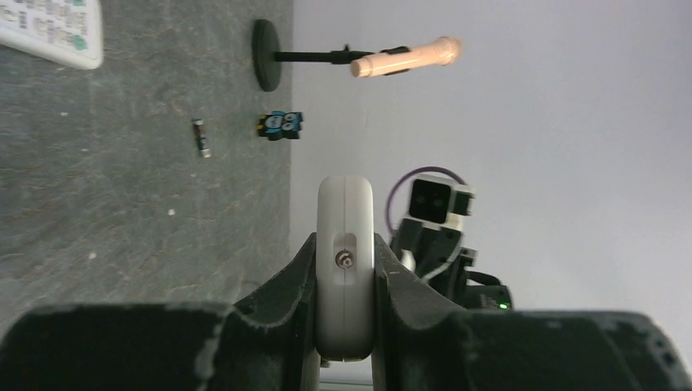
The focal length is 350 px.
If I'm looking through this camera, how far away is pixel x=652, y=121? Around 79.3 centimeters
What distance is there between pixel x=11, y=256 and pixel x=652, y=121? Around 108.0 centimeters
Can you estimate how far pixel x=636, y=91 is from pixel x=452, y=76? Around 41.5 centimeters
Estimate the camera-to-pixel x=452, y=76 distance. Around 83.2 centimeters
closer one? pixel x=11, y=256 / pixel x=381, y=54 Pixel x=11, y=256
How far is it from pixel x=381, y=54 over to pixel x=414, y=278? Around 50.3 centimeters
